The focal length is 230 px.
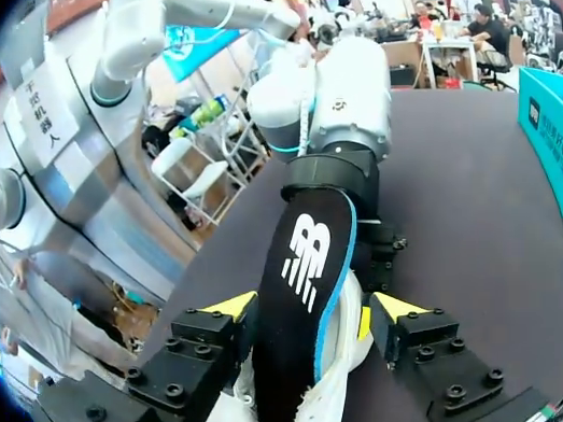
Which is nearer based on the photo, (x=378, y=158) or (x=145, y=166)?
(x=378, y=158)

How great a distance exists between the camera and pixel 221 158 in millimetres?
2030

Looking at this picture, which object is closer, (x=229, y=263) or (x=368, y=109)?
(x=368, y=109)

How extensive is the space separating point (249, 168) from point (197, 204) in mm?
719

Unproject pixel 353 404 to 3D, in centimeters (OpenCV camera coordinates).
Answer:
(6.2, 19.3, 15.6)

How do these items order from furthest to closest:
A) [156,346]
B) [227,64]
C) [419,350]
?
[227,64] > [156,346] > [419,350]

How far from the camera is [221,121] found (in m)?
1.906

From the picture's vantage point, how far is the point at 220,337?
71 mm

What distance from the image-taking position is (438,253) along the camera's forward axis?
0.732 feet

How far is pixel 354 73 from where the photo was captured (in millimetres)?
227

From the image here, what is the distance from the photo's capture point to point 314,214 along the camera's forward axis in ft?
0.464

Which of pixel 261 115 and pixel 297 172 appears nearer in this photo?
pixel 297 172

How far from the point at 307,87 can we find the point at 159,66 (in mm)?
2630

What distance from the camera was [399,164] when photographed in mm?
364

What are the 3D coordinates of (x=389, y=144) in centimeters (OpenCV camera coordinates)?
(11.7, -7.4, 22.3)

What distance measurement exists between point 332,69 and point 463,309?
0.326m

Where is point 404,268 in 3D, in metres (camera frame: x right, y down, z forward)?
(0.144, 0.070, 0.236)

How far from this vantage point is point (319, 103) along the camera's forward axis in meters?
0.245

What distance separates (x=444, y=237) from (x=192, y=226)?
219.2cm

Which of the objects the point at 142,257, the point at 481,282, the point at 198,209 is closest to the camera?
the point at 481,282

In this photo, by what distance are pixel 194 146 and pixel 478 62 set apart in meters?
3.197

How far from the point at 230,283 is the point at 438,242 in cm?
31.5

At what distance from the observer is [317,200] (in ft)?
0.484
